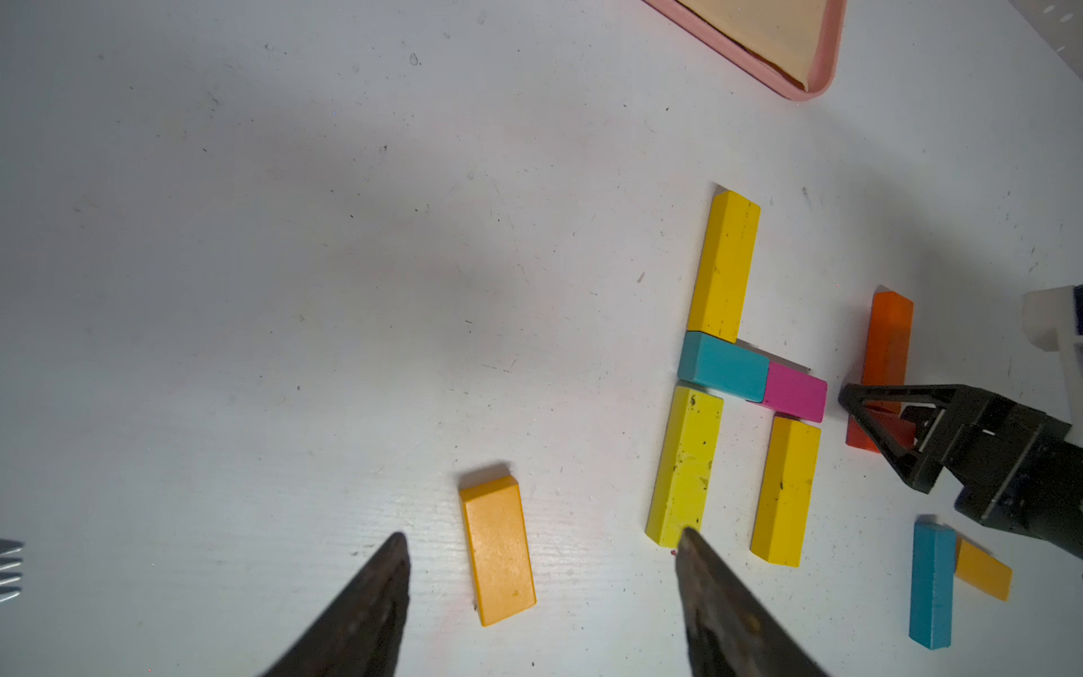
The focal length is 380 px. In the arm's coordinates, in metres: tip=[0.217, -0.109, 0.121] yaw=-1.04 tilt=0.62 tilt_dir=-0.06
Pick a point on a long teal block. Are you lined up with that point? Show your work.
Long teal block: at (723, 368)
Where the gripper would land, going straight down: (462, 445)
Gap right in the picture ~ 0.159 m
Gap up in the picture ~ 0.034 m
Picture right, in the arm's axes = (cos(yaw), sin(yaw)) = (cos(-1.04), sin(-1.04)) = (0.506, -0.862)
Picture up, in the arm's axes = (-sin(yaw), cos(yaw)) = (0.862, 0.506)
Move = gap right * picture right + gap up * picture up = 0.159 * (0.506, -0.862) + 0.034 * (0.862, 0.506) = (0.110, -0.120) m
Goal = tip + move = (0.217, -0.109) + (0.110, -0.120) = (0.327, -0.229) m
Distance to move = sqrt(0.110**2 + (-0.120)**2) = 0.163 m
Lined up (within 0.02 m)? 0.163 >= 0.02, so no
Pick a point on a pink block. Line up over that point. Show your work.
Pink block: at (795, 396)
Where the gripper would land, going straight down: (462, 445)
Gap right in the picture ~ 0.224 m
Gap up in the picture ~ 0.015 m
Picture right, in the arm's axes = (cos(yaw), sin(yaw)) = (cos(-1.04), sin(-1.04)) = (0.506, -0.862)
Picture up, in the arm's axes = (-sin(yaw), cos(yaw)) = (0.862, 0.506)
Move = gap right * picture right + gap up * picture up = 0.224 * (0.506, -0.862) + 0.015 * (0.862, 0.506) = (0.126, -0.185) m
Goal = tip + move = (0.217, -0.109) + (0.126, -0.185) = (0.343, -0.294) m
Distance to move = sqrt(0.126**2 + (-0.185)**2) = 0.224 m
Already lined up (within 0.02 m)? 0.224 >= 0.02, so no
